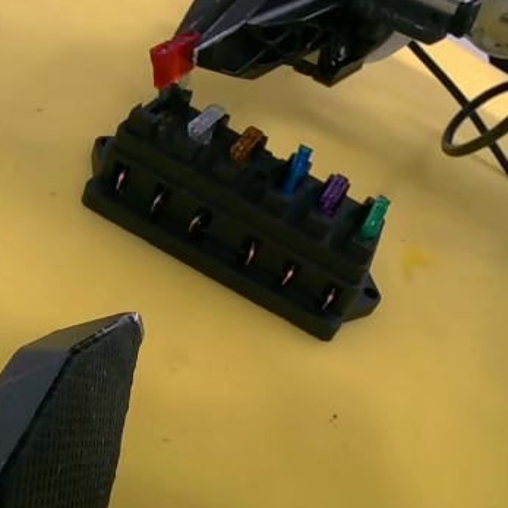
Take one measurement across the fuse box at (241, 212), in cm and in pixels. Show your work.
Physical size ≈ 4.7 cm
Edge pixels: (206, 275), (274, 156)
Size in pixels = sqrt((274 - 206)^2 + (275 - 156)^2) = 137 px
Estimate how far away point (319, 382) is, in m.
0.18
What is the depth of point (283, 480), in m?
0.15
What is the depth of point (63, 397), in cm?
7.0
